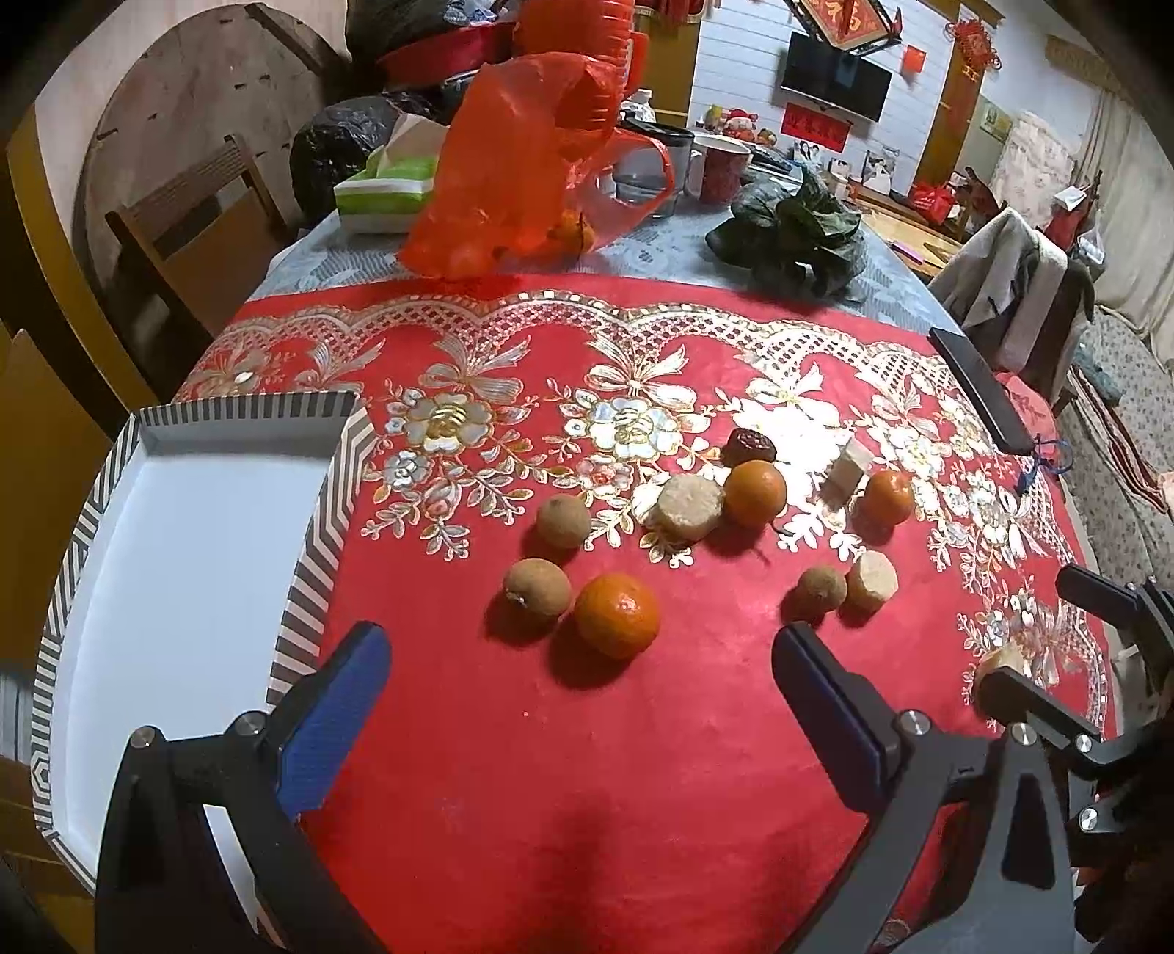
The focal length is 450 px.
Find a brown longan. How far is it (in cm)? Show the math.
Pixel: (537, 587)
Edges: (525, 609), (556, 564)
Apparent span = sqrt((556 - 525)^2 + (609 - 564)^2) = 55 px
Real span ≈ 2.3 cm
Depth = focal length * real span / apparent span = 450 * 2.3 / 55 = 18.8 cm
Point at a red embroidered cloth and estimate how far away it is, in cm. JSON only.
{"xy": [587, 770], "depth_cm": 15.9}
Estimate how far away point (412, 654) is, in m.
0.18
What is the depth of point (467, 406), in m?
0.26
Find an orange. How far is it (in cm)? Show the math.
Pixel: (616, 615)
Edges: (580, 590), (652, 643)
Apparent span = sqrt((652 - 580)^2 + (643 - 590)^2) = 89 px
Real span ≈ 3.5 cm
Depth = focal length * real span / apparent span = 450 * 3.5 / 89 = 17.7 cm
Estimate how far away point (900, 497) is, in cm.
20.9
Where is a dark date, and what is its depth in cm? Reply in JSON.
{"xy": [748, 444], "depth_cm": 23.7}
